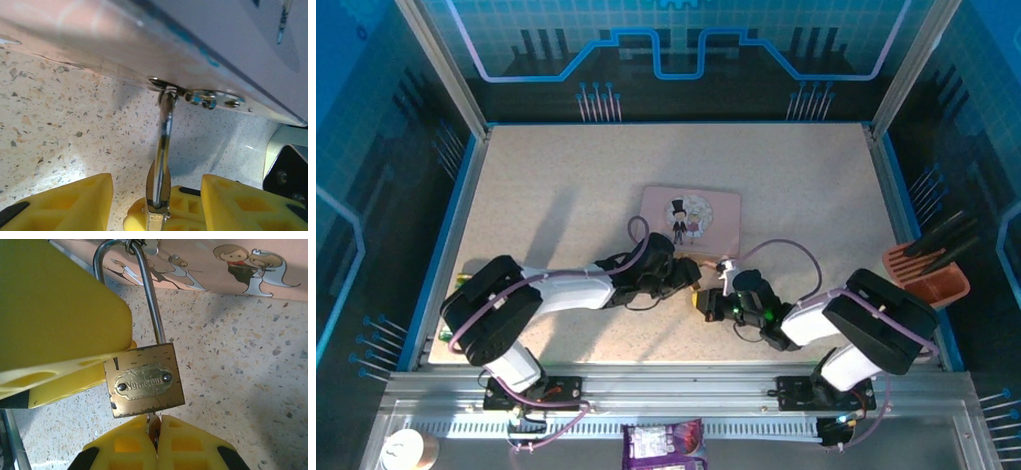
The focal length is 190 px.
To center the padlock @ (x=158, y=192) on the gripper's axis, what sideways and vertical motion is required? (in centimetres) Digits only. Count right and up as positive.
0.1, -0.5
